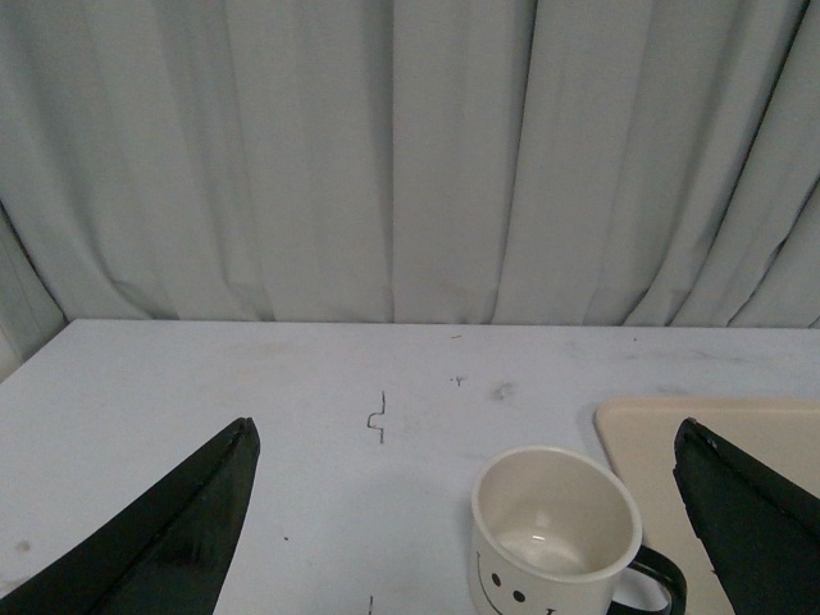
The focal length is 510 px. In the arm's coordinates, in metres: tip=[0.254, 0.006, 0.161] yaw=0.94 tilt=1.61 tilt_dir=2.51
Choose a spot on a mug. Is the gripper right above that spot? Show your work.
Mug: at (556, 519)
Where the gripper would land: below the picture
Offset right in the picture: about 0.103 m
Offset up in the picture: about 0.177 m
Picture right, in the arm's axes = (cos(yaw), sin(yaw)) = (cos(0.94), sin(0.94)) = (0.590, 0.808)
Picture up, in the arm's axes = (-sin(yaw), cos(yaw)) = (-0.808, 0.590)
Move = offset right * picture right + offset up * picture up = 0.103 * (0.590, 0.808) + 0.177 * (-0.808, 0.590) = (-0.082, 0.188) m
New position = tip + move = (0.254, 0.006) + (-0.082, 0.188) = (0.172, 0.194) m
Distance to move = sqrt((-0.082)^2 + 0.188^2) = 0.205 m
Lined up (within 0.02 m)? 0.205 >= 0.02, so no
